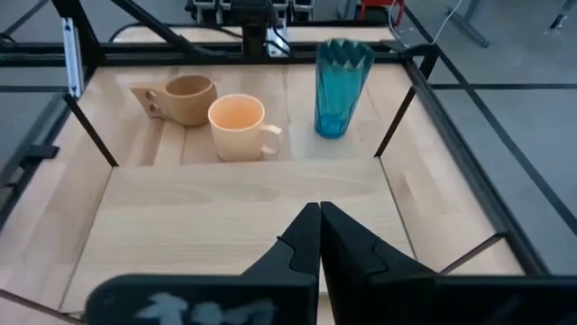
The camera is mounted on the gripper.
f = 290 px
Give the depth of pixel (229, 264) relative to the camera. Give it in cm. 34.3 centimetres
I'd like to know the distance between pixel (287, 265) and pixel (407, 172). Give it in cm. 48.4 centimetres
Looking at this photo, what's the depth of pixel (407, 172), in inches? 19.7 inches
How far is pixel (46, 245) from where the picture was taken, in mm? 391 millimetres
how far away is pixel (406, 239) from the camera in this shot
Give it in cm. 37.1 centimetres
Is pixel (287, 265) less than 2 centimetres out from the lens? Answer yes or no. no
